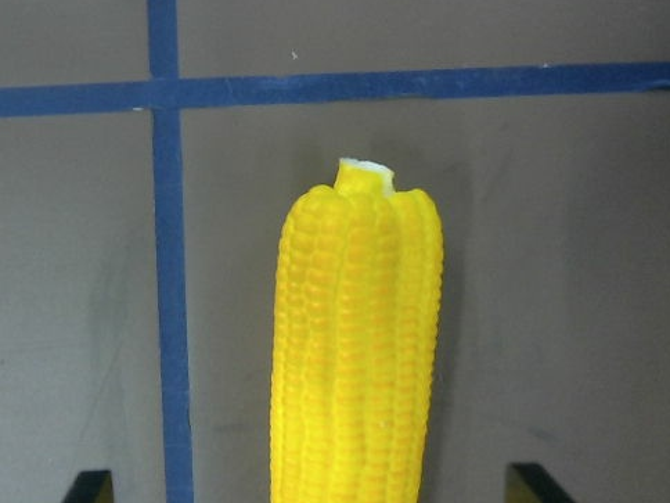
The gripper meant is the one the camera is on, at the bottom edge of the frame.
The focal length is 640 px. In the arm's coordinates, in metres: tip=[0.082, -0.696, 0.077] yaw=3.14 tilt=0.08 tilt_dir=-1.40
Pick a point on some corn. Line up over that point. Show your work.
Corn: pixel (360, 244)
Where the gripper would land: (301, 450)
Offset right in the picture ~ 0.017 m
Offset up in the picture ~ 0.059 m
Picture right, in the arm's axes = (cos(yaw), sin(yaw)) = (cos(3.14), sin(3.14)) = (-1.000, 0.002)
Picture up, in the arm's axes = (-sin(yaw), cos(yaw)) = (-0.002, -1.000)
Move = offset right * picture right + offset up * picture up = 0.017 * (-1.000, 0.002) + 0.059 * (-0.002, -1.000) = (-0.017, -0.059) m
Target = tip + move = (0.082, -0.696) + (-0.017, -0.059) = (0.065, -0.755) m
Distance to move = sqrt((-0.017)**2 + (-0.059)**2) = 0.061 m
Lined up already (within 0.02 m)? 0.061 >= 0.02, so no
